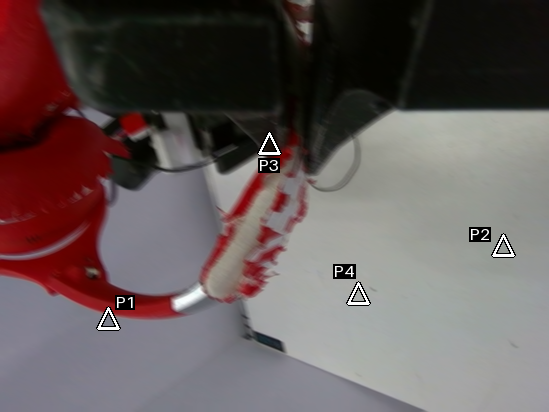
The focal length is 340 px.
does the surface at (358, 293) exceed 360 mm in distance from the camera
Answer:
Yep
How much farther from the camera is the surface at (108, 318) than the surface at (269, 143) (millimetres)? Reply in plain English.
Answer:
Compared with the surface at (269, 143), the surface at (108, 318) is farther from the lens by 604 mm.
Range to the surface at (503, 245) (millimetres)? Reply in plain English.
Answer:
From the viewpoint of this photo, the surface at (503, 245) is 422 mm away.
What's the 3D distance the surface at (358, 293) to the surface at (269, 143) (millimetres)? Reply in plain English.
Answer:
The real-world distance between the surface at (358, 293) and the surface at (269, 143) is approximately 549 mm.
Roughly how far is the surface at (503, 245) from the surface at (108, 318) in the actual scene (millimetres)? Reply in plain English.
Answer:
The estimated distance from the surface at (108, 318) to the surface at (503, 245) is 732 mm.
